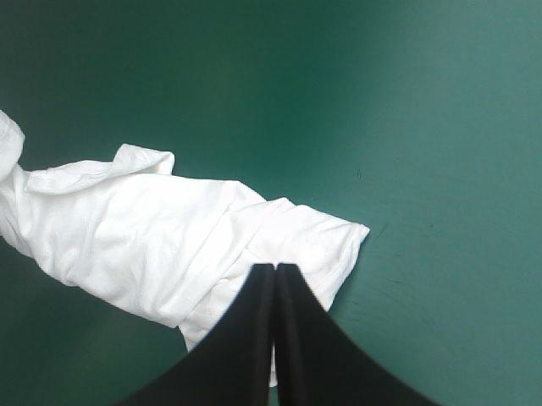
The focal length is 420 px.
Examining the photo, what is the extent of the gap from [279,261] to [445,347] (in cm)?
14.3

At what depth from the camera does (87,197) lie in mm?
388

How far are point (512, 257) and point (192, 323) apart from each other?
10.34 inches

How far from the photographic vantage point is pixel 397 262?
1.127ft

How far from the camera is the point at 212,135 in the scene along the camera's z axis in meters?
0.427

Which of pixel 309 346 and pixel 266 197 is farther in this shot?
pixel 266 197

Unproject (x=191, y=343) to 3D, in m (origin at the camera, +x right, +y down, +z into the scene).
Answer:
(-0.066, 0.135, 0.353)

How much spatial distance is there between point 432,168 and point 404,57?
12.0 cm

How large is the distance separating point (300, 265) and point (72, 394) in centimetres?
22.4

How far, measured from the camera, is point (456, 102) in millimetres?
382

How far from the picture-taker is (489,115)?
0.371m

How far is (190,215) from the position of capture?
39.4 cm

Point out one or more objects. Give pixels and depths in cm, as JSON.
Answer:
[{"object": "T-shirt", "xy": [152, 236], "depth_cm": 38.9}]

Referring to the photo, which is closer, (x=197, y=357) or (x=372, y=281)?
(x=197, y=357)

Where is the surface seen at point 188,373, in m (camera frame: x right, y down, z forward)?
(-0.013, 0.030, 0.067)

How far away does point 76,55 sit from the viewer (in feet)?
1.669

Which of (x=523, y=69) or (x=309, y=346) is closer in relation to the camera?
(x=309, y=346)

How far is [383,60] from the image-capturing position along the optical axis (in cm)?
41.6
